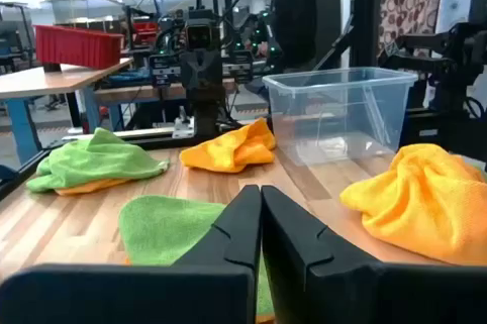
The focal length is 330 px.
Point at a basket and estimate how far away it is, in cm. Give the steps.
Location: (76, 46)
Opposite edges: (75, 65), (78, 30)
Span in pixels = √((78 - 75)² + (65 - 30)²) = 35 px
Real span ≈ 20.3 cm
Distance = focal length × real span / span in pixels = 330 × 20.3 / 35 = 191.4 cm
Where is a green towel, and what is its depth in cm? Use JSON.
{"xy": [99, 157], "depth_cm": 59.3}
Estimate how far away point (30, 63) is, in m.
4.677
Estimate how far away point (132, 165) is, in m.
0.604
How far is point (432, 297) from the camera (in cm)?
3.6
